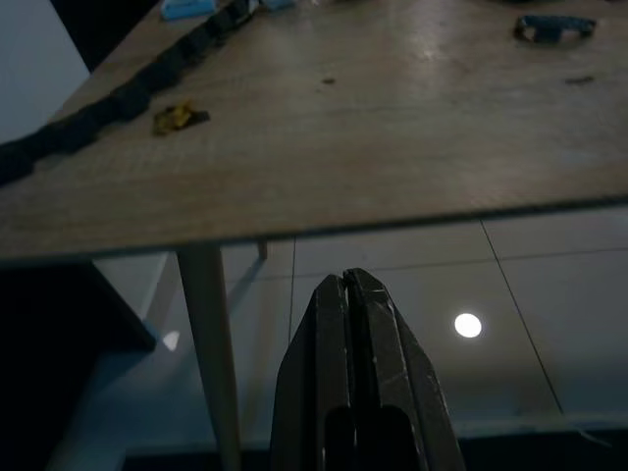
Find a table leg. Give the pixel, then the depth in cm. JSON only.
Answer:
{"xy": [211, 353], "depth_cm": 51.3}

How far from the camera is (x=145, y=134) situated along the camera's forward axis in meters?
0.349

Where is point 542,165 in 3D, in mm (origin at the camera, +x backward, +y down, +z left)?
(-231, -40, -130)

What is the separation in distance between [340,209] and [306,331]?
0.161 m

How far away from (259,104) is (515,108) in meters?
0.202

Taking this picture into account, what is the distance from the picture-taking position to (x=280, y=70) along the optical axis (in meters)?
0.393

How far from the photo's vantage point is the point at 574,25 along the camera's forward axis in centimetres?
33.4

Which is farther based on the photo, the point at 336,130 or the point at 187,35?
the point at 187,35

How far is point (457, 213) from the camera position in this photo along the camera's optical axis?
22.0cm

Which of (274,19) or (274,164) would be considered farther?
(274,19)

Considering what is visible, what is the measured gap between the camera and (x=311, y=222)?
0.235m

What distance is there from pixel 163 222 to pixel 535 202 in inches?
8.71

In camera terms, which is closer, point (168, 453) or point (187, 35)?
point (187, 35)

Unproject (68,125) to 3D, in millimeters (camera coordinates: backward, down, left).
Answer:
(-362, -99, 224)

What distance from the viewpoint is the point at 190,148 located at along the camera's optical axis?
31.7cm

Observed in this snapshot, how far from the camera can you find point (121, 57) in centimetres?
51.3

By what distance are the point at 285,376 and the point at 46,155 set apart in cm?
38.0

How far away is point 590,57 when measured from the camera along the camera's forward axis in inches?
12.10
